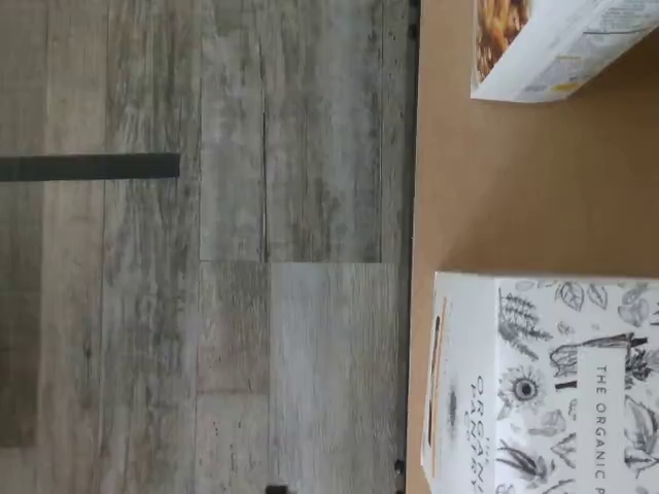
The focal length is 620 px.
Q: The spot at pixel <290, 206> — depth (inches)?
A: 18.0
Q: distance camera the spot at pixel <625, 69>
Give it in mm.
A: 377
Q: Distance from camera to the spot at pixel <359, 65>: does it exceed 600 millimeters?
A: no
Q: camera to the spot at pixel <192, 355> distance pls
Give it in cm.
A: 45.8
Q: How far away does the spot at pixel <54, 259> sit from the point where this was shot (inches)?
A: 18.3
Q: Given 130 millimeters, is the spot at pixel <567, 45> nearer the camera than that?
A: no
